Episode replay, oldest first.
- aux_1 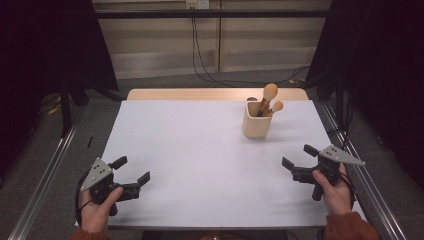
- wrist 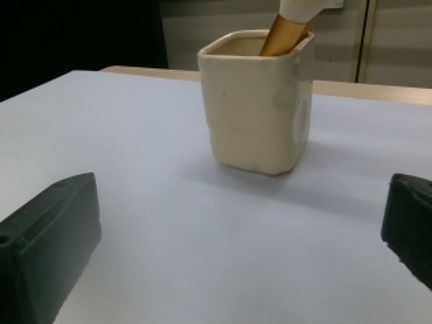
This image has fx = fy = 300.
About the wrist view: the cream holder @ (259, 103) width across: 4 inches.
